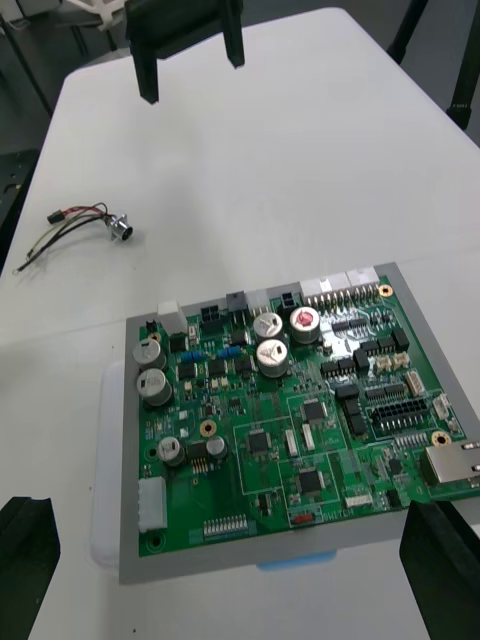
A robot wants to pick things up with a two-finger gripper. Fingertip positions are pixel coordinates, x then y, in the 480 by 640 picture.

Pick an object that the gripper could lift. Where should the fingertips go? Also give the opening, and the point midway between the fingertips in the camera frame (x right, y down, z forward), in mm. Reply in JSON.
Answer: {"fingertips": [[134, 398], [183, 384]], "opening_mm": 31, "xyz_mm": [-45, 42, 234]}

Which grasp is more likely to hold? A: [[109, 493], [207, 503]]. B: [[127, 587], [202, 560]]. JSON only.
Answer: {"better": "A", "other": "misses"}

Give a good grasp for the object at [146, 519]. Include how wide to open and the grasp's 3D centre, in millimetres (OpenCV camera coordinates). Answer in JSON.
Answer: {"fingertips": [[121, 509], [188, 499]], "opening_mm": 35, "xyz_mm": [-41, 94, 200]}

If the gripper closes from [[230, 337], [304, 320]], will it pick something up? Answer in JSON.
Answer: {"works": false, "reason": "blocked"}

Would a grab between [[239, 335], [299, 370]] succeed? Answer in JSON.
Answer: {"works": true}

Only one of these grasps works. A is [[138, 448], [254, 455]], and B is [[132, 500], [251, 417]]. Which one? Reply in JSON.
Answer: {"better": "A", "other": "blocked"}

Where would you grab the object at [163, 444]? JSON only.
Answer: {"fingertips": [[193, 486], [195, 422]]}

